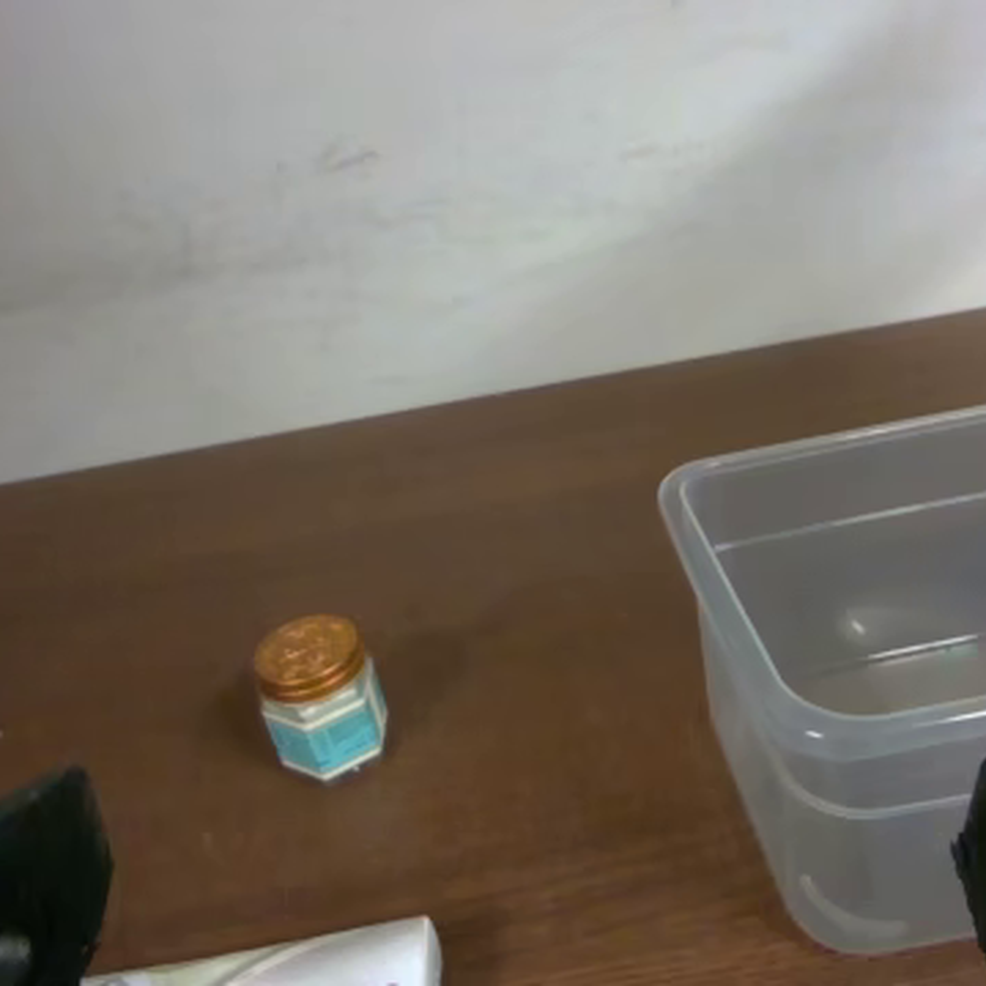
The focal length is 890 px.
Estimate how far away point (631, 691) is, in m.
0.353
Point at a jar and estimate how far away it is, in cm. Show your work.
Location: (324, 708)
Opposite edges: (294, 620), (345, 773)
Size in pixels = √((345 − 294)² + (773 − 620)²) = 161 px
Real size ≈ 6.0 cm
Depth = focal length × real size / size in pixels = 890 × 6.0 / 161 = 33.2 cm
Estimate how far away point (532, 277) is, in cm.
58.9
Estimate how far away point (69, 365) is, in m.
0.578
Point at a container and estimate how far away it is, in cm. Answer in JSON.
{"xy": [968, 571], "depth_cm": 33.3}
